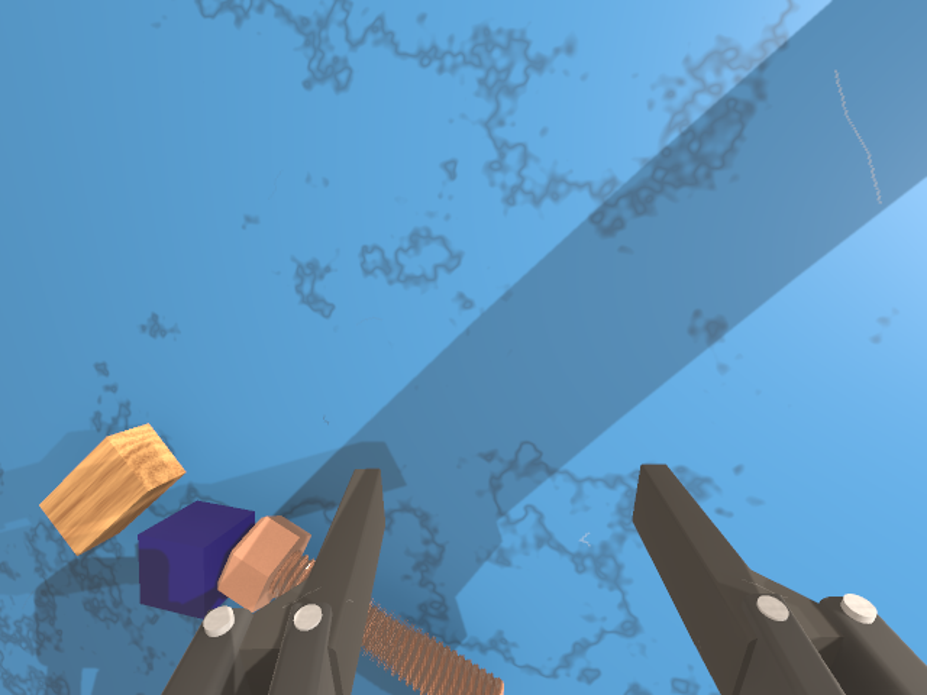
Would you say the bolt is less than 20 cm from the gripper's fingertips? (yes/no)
yes

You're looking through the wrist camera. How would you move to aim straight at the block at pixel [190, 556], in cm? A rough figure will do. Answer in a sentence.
To center the block at pixel [190, 556] on the tool axis, the gripper moves 12 cm left and 6 cm down.

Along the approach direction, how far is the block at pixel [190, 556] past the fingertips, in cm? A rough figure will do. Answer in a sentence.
The along-axis distance from the fingertips to the block at pixel [190, 556] works out to 4 cm.

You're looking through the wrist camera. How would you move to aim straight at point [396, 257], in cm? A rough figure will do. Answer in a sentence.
In its own frame, the gripper should go toward point [396, 257] by 4 cm left and 5 cm up.

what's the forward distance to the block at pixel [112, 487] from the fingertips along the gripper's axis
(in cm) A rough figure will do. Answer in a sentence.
In the gripper's forward direction, the gap from the tips to the block at pixel [112, 487] measures 6 cm.

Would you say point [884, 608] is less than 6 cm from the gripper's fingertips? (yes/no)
no

